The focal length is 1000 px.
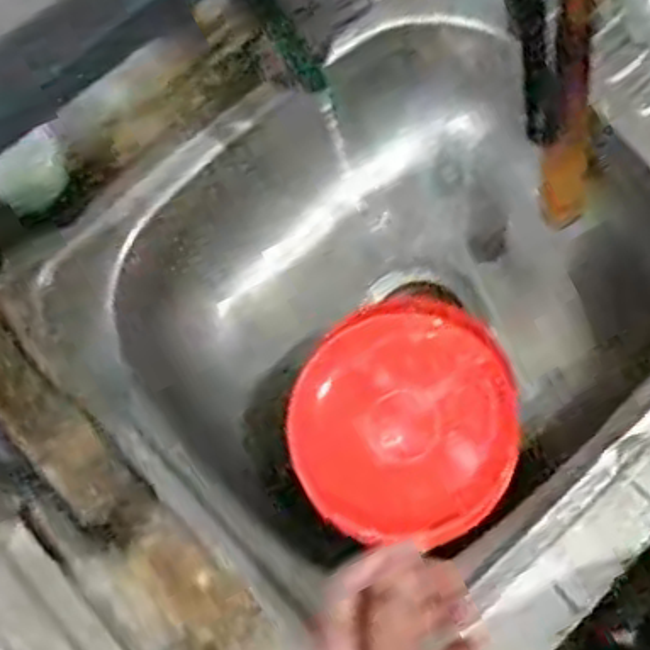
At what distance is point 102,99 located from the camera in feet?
2.488

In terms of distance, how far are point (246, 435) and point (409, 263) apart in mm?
195

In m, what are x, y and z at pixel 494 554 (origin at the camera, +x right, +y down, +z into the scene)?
(0.119, 0.161, 0.687)

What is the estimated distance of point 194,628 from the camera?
0.699 m

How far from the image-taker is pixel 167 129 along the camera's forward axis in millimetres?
782

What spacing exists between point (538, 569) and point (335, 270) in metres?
0.304

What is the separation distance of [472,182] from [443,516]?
0.305 meters

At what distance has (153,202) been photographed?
777 mm

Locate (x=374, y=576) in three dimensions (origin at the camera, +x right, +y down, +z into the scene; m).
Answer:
(0.025, 0.122, 0.482)

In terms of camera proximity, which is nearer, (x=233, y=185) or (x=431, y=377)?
(x=431, y=377)

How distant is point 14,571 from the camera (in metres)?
0.704

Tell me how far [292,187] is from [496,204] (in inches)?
6.78

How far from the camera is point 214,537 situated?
693 millimetres

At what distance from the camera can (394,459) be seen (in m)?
0.701

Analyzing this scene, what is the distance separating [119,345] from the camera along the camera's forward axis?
2.448ft

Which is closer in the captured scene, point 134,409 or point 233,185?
point 134,409

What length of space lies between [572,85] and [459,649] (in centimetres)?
44.3

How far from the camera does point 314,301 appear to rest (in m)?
0.833

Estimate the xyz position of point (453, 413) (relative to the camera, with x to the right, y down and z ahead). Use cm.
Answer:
(9.3, 6.3, 70.6)

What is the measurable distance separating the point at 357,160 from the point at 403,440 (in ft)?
0.852
